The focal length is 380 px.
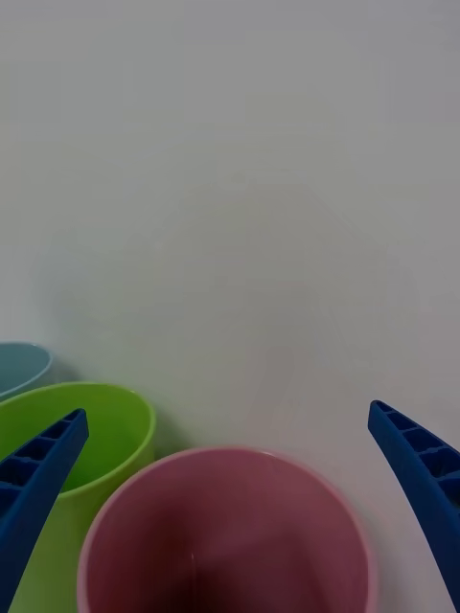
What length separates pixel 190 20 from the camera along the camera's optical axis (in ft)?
0.886

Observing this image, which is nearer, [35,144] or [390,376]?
[390,376]

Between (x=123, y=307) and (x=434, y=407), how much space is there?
0.295 metres

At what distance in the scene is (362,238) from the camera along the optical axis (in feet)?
0.787

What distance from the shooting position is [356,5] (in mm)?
210

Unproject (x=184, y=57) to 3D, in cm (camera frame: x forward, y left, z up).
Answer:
(28.0, 3.1, 18.9)

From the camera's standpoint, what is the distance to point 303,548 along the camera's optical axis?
27.6 cm

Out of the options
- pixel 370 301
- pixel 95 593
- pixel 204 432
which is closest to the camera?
pixel 95 593

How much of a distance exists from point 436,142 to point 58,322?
443 millimetres

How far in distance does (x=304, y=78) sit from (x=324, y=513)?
29.0 centimetres

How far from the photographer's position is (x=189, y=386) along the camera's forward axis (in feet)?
1.209

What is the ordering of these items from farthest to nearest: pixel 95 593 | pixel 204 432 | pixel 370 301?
pixel 204 432, pixel 370 301, pixel 95 593

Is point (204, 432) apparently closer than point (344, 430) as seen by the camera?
No

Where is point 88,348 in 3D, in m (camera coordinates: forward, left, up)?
(0.455, 0.166, -0.047)

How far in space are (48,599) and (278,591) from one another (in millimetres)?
177

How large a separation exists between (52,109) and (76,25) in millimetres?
82

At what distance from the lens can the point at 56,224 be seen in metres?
0.428

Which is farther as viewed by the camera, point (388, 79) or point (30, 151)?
point (30, 151)

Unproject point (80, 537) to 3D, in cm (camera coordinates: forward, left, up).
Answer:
(27.2, 10.6, -16.7)

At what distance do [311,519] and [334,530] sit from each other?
2.3 cm

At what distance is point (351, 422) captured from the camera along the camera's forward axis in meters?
0.277

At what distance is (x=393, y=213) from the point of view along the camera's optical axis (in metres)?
0.226

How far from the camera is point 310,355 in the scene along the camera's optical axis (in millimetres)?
283
